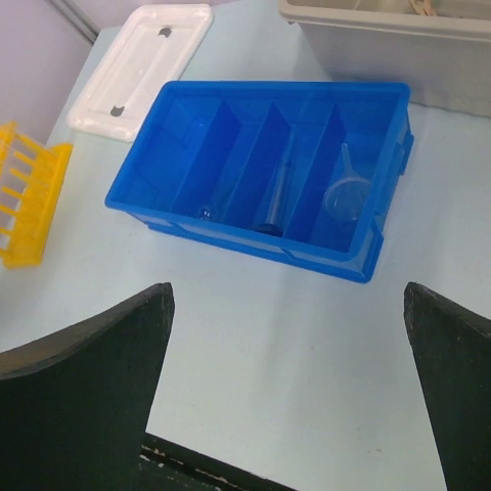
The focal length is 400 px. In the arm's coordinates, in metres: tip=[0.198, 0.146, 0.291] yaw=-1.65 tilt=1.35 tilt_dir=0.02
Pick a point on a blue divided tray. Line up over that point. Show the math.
Blue divided tray: at (197, 174)
Where the gripper would land: (404, 379)
Gap right in the image: about -0.222 m
Gap up in the image: about 0.260 m
Image right, in the arm's axes = (cos(yaw), sin(yaw)) = (cos(-1.65), sin(-1.65)) = (-0.079, -0.997)
Image up, in the arm's axes = (-sin(yaw), cos(yaw)) = (0.997, -0.079)
Move = gap right * image right + gap up * image up = -0.222 * (-0.079, -0.997) + 0.260 * (0.997, -0.079) = (0.277, 0.201) m
Target = tip + move = (0.198, 0.146) + (0.277, 0.201) = (0.475, 0.347) m
Length of the move = sqrt(0.277^2 + 0.201^2) = 0.342 m
Lined up before moving (within 0.02 m)? 0.342 >= 0.02, so no
